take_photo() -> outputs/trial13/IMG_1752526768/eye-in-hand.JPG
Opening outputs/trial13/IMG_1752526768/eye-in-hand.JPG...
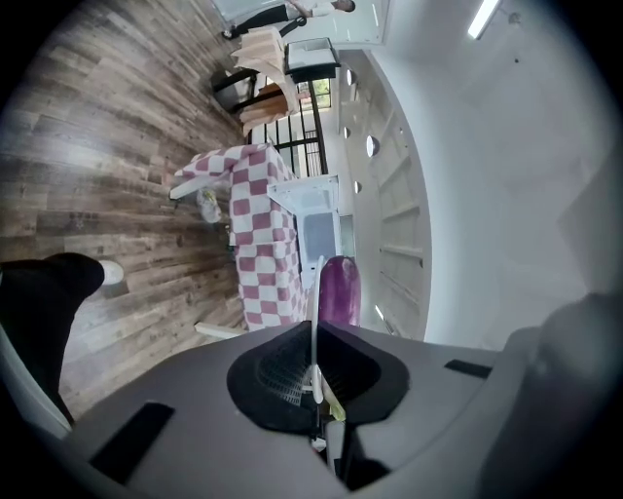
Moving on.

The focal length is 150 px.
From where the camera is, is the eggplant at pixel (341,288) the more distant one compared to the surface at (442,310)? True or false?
False

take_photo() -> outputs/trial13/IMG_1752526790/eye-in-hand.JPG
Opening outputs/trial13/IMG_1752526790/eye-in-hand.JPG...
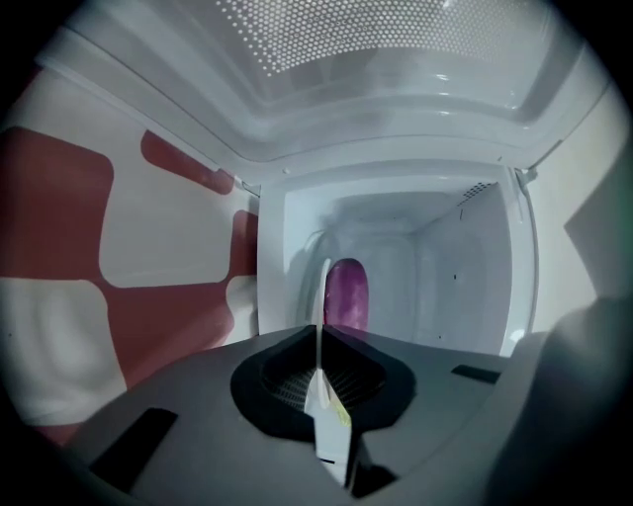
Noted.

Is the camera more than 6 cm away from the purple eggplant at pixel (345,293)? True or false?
True

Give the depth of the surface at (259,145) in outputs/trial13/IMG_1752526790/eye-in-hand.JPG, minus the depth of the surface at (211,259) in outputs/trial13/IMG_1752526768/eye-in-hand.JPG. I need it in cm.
-97.2

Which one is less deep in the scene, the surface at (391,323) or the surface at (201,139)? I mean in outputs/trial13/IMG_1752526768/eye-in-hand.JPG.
surface at (201,139)

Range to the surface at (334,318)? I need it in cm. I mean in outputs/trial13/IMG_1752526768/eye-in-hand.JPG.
13.5

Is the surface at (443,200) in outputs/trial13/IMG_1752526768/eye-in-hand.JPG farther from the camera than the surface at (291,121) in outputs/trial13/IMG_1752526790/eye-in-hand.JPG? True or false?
True

